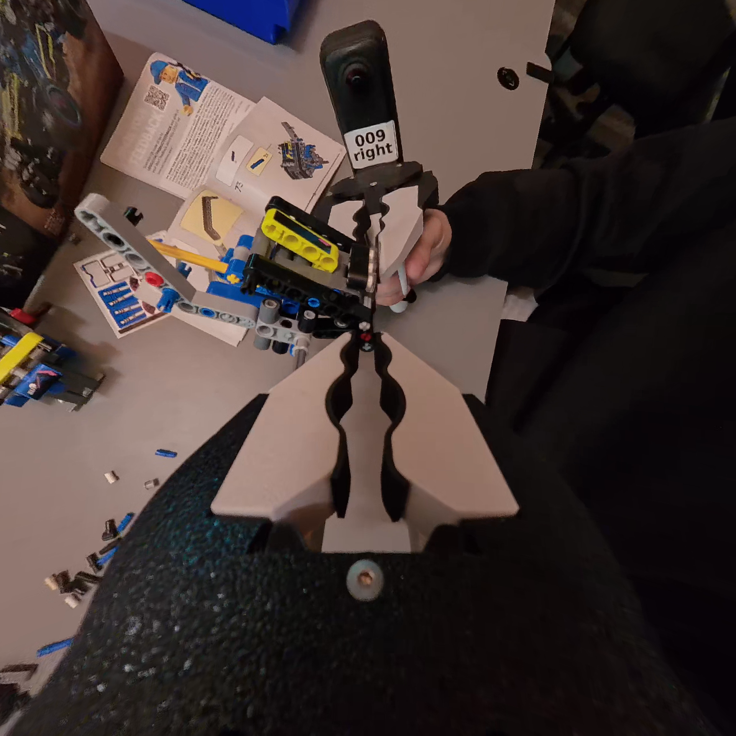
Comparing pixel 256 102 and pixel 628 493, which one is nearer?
pixel 628 493

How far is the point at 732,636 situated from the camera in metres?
0.212

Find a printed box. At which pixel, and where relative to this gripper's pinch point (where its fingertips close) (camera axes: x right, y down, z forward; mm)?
(39, 100), offset (-248, -187, 80)

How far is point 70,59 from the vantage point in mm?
249

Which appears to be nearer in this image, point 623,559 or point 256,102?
point 623,559

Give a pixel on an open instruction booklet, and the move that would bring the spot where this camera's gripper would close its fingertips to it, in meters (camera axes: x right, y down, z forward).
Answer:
(207, 131), offset (-0.167, -0.231, 0.167)

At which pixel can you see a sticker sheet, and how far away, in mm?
[115, 294], 290 mm

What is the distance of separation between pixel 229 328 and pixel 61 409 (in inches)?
6.12

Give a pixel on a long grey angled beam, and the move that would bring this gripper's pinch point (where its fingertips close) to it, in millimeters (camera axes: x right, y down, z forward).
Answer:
(131, 247), offset (-80, -26, -48)

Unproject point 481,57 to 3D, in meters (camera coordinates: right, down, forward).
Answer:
(0.157, -0.428, 0.426)

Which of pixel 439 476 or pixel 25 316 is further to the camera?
pixel 25 316

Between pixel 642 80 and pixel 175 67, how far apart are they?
3.828 feet

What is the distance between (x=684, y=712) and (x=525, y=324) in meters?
0.404

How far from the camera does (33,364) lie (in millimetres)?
227

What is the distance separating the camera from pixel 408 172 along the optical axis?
23.2 centimetres

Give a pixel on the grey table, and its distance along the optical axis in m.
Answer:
[159,398], 0.290 m

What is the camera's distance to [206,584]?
5.0 cm

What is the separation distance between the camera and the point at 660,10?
0.844m

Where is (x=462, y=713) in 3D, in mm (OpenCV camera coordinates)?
(12, 42, 38)

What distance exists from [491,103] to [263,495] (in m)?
0.559

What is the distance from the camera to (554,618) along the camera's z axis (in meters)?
0.046

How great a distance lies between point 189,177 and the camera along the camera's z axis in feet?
1.032
